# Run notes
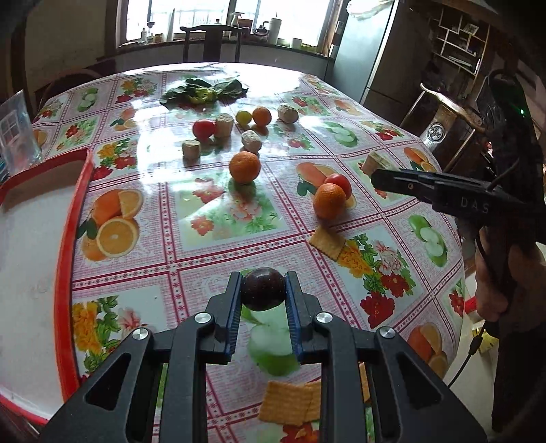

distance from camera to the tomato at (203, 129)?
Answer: About 26.0 cm.
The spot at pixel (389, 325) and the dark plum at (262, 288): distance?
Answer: About 13.8 cm.
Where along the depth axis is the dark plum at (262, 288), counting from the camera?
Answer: About 10.7 cm.
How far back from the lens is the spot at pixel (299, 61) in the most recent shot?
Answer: About 133.6 cm.
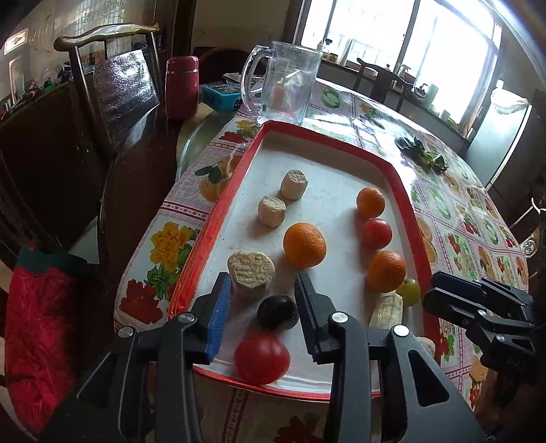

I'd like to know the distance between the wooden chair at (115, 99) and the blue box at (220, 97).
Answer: About 35.3 cm.
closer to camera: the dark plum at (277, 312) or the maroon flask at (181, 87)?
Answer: The dark plum.
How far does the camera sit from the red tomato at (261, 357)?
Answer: About 9.7 cm.
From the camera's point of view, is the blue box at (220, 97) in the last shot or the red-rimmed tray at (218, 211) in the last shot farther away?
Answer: The blue box.
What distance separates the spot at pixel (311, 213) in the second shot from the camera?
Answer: About 21.2 cm.
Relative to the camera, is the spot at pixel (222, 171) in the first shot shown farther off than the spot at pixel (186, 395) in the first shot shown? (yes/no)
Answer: Yes.
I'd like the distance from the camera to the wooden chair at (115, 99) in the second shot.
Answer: About 39.5 cm.
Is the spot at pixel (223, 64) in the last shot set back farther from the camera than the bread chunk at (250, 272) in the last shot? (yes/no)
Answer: Yes.
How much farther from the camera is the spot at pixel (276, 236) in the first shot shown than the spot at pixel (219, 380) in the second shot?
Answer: 11.1 cm.
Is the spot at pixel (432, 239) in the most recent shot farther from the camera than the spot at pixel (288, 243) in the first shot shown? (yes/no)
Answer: Yes.
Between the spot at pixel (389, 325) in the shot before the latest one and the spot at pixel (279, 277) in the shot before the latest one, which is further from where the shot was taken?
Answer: The spot at pixel (389, 325) in the shot before the latest one.
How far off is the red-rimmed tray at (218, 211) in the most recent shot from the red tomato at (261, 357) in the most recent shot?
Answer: About 10.8 cm.
